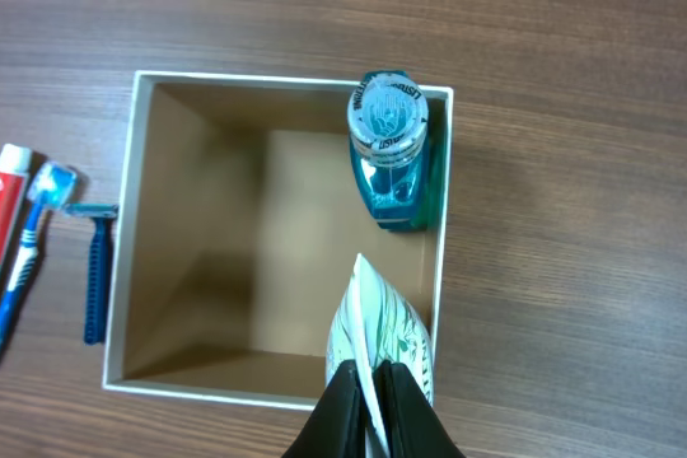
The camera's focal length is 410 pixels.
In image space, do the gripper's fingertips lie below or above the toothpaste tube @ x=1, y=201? below
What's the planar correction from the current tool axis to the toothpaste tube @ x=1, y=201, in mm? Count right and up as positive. [-302, -44]
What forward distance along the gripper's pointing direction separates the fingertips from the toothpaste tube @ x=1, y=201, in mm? 229
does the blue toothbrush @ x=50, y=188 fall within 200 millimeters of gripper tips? no
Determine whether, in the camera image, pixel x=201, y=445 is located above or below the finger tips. below
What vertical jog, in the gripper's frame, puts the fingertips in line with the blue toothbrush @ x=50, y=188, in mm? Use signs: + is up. -37
